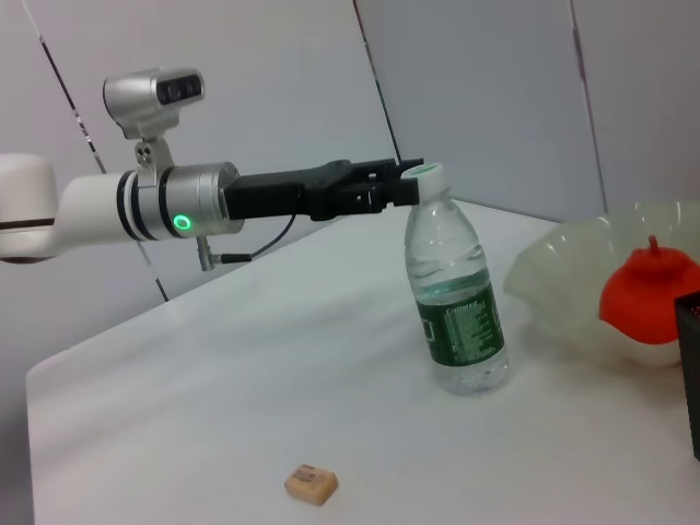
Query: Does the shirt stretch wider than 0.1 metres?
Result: I can't tell, because I don't see any shirt.
Query: Before the grasp: does the bottle fit within a 0.09 metres grip aperture?
Result: Yep
